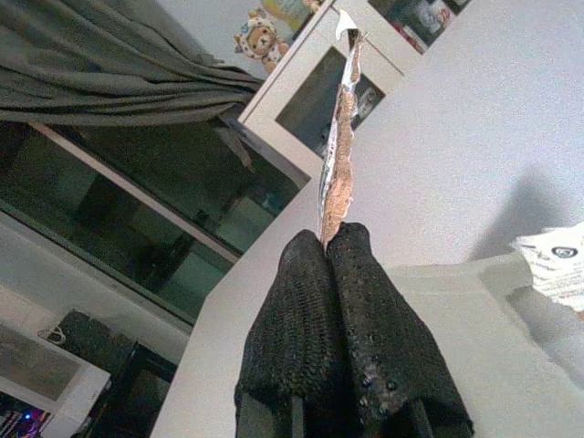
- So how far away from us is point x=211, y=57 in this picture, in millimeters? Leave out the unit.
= 1227
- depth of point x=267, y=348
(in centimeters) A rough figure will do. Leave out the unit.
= 6
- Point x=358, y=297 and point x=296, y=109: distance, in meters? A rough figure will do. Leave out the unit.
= 0.96
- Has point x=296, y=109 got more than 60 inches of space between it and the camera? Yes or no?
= No.
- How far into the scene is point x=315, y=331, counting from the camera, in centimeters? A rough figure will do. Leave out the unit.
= 6
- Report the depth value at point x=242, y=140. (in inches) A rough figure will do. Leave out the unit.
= 55
